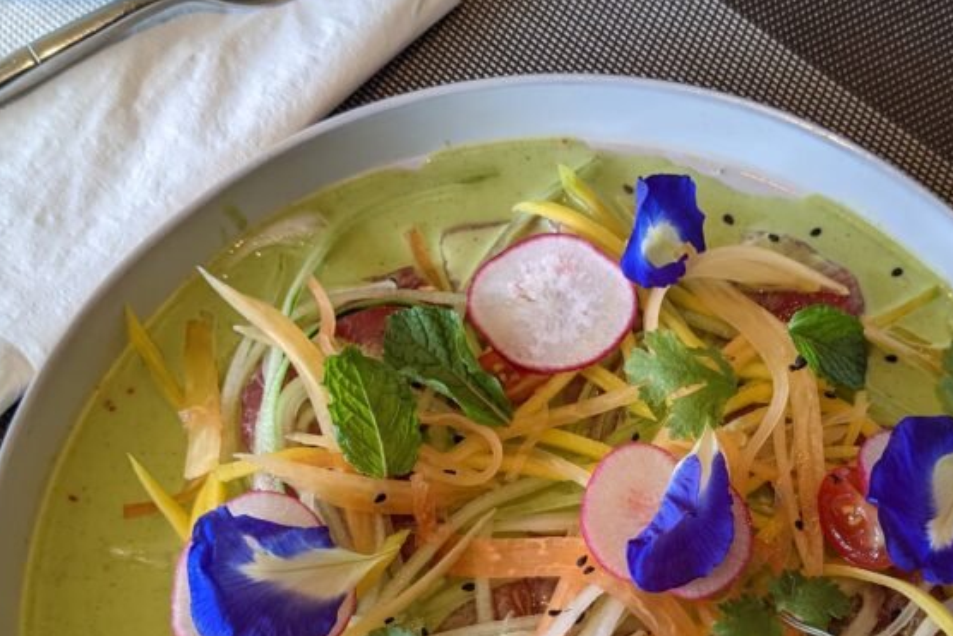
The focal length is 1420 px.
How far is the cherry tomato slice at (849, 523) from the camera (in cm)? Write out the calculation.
Edge pixels: (843, 465), (872, 571)
True size: about 2.6 cm
Apparent size = sqrt((872 - 843)^2 + (571 - 465)^2) = 110 px
Depth = focal length * true size / apparent size = 1420 * 2.6 / 110 = 33.6 cm
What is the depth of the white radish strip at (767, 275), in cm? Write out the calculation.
Edge pixels: (688, 267), (848, 289)
True size: about 4.1 cm
Apparent size = sqrt((848 - 688)^2 + (289 - 267)^2) = 162 px
Depth = focal length * true size / apparent size = 1420 * 4.1 / 162 = 35.9 cm
